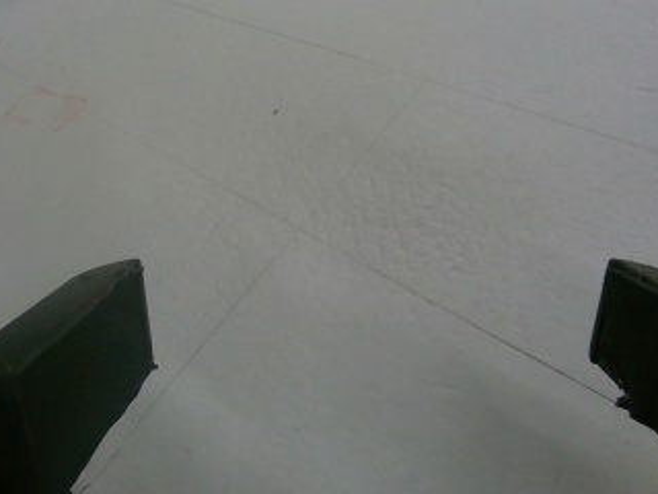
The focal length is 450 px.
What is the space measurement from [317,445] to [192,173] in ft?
0.41

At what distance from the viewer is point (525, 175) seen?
165 millimetres

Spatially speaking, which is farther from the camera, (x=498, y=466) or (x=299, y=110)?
(x=299, y=110)

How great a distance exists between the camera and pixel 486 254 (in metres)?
0.15

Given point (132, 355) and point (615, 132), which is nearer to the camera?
point (132, 355)

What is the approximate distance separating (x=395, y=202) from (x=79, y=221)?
0.441 ft

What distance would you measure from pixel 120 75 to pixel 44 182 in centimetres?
7.5

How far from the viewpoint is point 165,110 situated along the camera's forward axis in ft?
0.72

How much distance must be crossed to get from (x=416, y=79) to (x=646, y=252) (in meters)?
0.12

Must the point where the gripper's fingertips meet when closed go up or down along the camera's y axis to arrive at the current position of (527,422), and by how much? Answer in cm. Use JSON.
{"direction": "down", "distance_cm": 4.2}

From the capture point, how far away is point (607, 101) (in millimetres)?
177

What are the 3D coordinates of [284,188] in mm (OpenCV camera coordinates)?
(-18, -24, 181)

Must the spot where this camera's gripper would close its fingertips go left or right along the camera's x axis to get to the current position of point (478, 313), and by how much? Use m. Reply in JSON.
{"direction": "right", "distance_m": 0.038}

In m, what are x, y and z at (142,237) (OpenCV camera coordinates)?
(-0.075, -0.004, 0.180)

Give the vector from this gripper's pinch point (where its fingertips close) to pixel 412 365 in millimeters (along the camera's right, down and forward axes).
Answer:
(17, 30, 24)

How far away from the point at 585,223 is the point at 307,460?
0.12 metres

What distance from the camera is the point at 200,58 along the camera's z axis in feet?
0.78

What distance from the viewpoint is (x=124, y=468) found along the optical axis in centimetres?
13.5

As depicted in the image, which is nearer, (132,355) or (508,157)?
(132,355)

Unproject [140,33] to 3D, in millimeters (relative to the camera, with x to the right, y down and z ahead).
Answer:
(-111, -125, 260)

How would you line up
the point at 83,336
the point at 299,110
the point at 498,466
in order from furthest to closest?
the point at 299,110 → the point at 498,466 → the point at 83,336

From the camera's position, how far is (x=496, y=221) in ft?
0.52

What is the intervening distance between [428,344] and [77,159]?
7.17 inches

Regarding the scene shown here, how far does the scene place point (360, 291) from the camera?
152 millimetres

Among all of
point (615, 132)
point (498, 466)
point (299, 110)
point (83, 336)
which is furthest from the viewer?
point (299, 110)

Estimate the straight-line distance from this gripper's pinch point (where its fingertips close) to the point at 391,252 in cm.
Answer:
4.8

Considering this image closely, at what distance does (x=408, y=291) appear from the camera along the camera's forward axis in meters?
0.15
